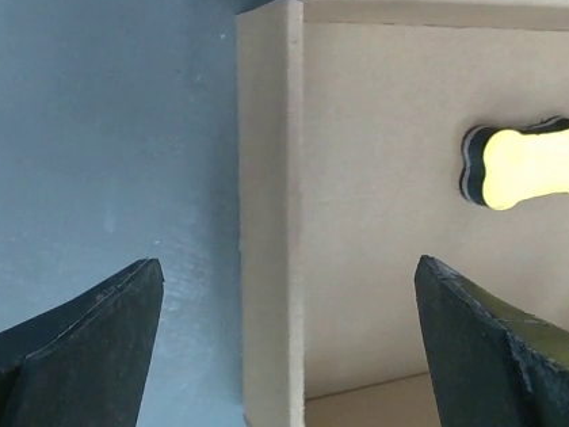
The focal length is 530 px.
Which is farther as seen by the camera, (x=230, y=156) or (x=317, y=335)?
(x=317, y=335)

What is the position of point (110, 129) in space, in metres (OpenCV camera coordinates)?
(-0.067, -0.033, 0.203)

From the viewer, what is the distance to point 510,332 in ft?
0.29

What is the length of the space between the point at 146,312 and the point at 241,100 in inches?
4.16

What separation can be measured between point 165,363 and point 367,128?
14.0cm

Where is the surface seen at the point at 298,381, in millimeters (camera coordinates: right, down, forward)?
(5, 59, 187)

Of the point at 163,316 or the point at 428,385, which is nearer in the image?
the point at 163,316

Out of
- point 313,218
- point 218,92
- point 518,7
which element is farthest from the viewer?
point 313,218

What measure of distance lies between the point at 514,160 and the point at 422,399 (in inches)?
4.92

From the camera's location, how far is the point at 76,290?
0.22 m

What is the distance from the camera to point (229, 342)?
0.814ft

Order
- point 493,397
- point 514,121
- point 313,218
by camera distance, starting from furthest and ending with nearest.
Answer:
point 514,121, point 313,218, point 493,397

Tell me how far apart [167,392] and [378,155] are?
0.15 meters

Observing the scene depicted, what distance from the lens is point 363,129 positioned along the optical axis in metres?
0.24

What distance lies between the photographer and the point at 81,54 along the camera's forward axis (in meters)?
0.19

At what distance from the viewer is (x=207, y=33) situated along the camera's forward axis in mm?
206

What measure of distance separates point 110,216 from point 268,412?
102 mm

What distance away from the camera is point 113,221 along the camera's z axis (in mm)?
214

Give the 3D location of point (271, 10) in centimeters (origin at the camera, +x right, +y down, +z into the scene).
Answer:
(-0.4, -6.4, 16.5)

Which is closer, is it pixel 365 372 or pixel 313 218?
pixel 313 218

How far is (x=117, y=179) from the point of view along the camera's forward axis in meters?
0.21

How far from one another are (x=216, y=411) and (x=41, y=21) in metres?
0.19

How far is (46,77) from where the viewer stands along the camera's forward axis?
7.52 inches
